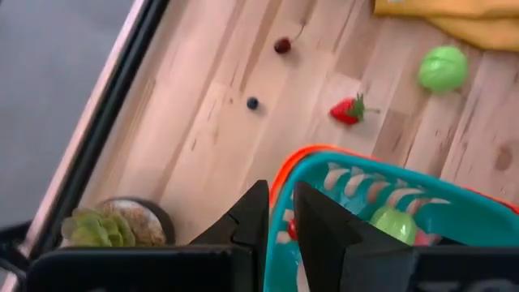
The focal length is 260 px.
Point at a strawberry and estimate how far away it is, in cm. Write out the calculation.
Location: (349, 110)
Edges: (347, 98), (358, 121)
Apparent span = sqrt((358 - 347)^2 + (121 - 98)^2) = 25 px
Physical span ≈ 3.0 cm
Depth = focal length * physical span / apparent span = 260 * 3.0 / 25 = 31.2 cm
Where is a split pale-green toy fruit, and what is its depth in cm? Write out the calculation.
Location: (443, 68)
Edges: (443, 46), (443, 92)
Apparent span = 92 - 46 = 46 px
Physical span ≈ 5.2 cm
Depth = focal length * physical span / apparent span = 260 * 5.2 / 46 = 29.4 cm
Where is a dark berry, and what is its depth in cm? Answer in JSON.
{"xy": [284, 43], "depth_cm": 32.3}
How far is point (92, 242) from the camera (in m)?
0.249
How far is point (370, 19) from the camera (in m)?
0.339
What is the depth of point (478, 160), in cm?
32.1
